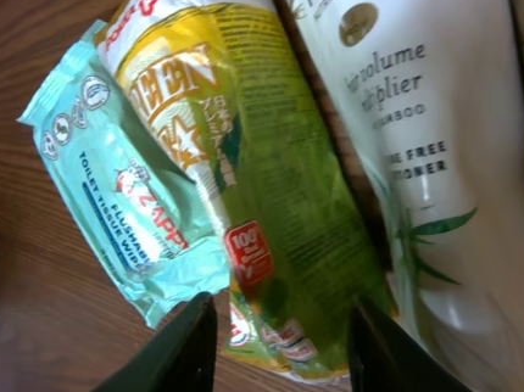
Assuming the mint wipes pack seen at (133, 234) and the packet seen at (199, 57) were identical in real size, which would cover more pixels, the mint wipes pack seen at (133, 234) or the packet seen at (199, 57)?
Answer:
the packet
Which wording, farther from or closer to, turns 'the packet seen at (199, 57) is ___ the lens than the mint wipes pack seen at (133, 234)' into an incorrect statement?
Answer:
farther from
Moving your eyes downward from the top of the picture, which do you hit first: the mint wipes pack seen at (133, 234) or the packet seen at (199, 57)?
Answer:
the packet
